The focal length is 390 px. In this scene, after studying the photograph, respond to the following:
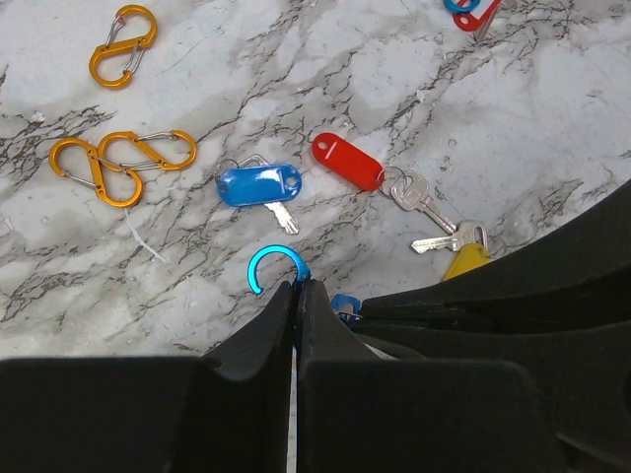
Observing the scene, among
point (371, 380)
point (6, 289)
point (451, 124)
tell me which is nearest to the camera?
point (371, 380)

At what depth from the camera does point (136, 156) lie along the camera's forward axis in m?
0.21

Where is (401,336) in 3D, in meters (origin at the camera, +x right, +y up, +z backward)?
(0.026, -0.030, -0.123)

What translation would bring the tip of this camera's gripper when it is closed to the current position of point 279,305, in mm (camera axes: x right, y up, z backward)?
(-4, 0, 37)

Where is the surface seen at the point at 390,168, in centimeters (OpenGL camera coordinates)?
(4.5, 4.6, -24.0)

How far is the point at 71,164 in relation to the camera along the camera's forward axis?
208mm

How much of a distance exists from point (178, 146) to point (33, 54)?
91 mm

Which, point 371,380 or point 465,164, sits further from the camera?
point 465,164

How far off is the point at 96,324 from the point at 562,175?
309 mm

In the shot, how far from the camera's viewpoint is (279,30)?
237 millimetres

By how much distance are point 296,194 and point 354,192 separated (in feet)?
0.12

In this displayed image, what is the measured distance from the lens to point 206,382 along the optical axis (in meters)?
0.04

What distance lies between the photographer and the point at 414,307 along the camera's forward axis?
0.12 m

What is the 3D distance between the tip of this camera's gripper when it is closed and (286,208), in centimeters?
8.9

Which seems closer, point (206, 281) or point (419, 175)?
point (206, 281)

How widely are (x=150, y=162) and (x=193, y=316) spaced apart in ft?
0.29

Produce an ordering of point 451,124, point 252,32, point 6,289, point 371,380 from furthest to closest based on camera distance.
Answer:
point 451,124
point 252,32
point 6,289
point 371,380

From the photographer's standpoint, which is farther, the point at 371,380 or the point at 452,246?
the point at 452,246

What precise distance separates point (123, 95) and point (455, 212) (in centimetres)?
21.1

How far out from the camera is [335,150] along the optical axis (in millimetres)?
233

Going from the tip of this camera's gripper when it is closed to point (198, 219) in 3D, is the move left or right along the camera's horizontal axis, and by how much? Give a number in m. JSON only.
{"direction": "left", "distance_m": 0.061}

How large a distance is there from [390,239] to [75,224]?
17.9 centimetres

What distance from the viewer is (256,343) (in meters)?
0.09

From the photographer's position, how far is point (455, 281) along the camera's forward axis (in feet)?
0.37

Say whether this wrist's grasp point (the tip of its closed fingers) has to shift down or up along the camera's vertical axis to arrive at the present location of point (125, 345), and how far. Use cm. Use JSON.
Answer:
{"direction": "down", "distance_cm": 3.7}

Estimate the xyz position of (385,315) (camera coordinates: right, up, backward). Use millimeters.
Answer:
(23, -26, -135)

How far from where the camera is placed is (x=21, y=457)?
0.03 meters
